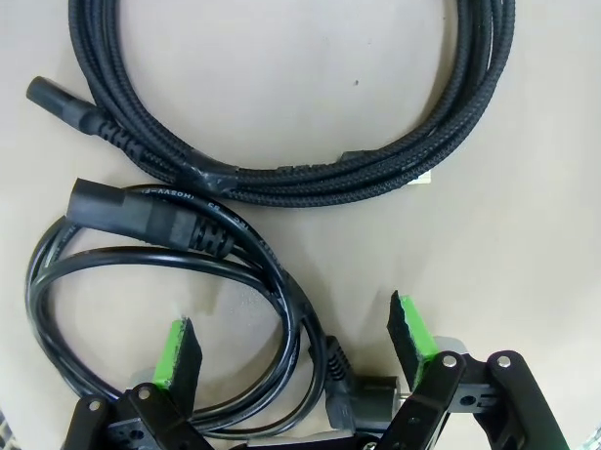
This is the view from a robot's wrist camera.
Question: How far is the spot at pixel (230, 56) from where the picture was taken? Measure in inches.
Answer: That's 4.6 inches.

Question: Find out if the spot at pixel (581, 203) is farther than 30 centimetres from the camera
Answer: No.

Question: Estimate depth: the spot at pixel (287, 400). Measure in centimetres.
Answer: Around 18.1 centimetres.

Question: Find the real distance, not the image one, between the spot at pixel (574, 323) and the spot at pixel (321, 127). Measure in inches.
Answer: Approximately 7.8 inches.

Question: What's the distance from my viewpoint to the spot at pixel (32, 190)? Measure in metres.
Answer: It's about 0.134 metres away.

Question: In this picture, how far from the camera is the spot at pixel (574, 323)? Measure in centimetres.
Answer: It's about 17.1 centimetres away.

